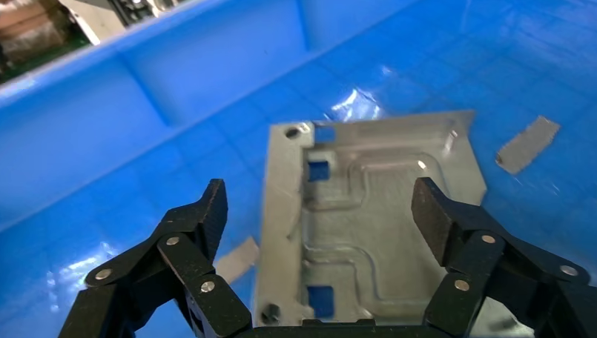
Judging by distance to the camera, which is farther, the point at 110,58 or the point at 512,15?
the point at 512,15

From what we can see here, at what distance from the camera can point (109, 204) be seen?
0.328 m

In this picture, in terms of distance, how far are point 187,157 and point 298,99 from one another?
0.467ft

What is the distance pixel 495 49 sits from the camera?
0.372 meters

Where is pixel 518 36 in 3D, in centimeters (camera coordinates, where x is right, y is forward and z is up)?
(26.0, 38.0, 15.7)

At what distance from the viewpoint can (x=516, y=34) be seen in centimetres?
38.4

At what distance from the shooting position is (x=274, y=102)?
0.384m

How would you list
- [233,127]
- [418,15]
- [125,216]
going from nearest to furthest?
[125,216]
[233,127]
[418,15]

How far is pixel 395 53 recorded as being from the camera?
15.85 inches

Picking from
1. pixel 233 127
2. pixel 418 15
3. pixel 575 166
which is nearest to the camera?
pixel 575 166

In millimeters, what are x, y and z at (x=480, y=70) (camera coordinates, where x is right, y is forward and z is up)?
(201, 354, 108)

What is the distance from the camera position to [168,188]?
32.7 cm

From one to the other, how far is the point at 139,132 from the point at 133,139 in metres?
0.012

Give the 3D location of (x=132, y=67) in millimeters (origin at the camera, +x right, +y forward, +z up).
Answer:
(-159, 307, 97)

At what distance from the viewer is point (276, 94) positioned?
1.288ft

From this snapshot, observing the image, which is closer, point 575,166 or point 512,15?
point 575,166

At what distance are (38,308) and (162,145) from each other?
18.9 centimetres

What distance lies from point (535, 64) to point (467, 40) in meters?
0.082

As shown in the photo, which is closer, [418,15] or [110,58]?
[110,58]

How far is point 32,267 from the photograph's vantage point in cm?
29.7

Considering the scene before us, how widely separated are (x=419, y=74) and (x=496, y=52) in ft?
0.307

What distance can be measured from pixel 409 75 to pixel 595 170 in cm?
19.3

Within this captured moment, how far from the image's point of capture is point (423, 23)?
1.428ft
